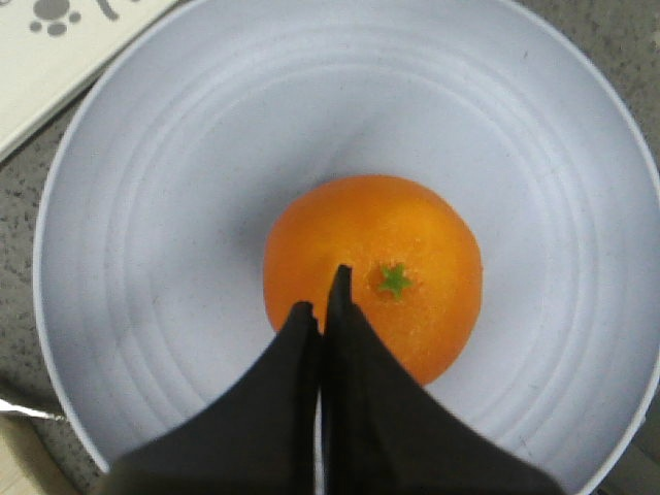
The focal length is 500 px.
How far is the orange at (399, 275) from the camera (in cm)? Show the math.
Actual size ~ 7.2 cm
Edge pixels: (272, 228), (480, 306)
Apparent size = sqrt((480 - 272)**2 + (306 - 228)**2) = 222 px
Depth = focal length * actual size / apparent size = 500 * 7.2 / 222 = 16.2 cm
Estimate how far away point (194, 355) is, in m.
0.20
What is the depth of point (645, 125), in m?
0.22
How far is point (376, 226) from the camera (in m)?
0.15
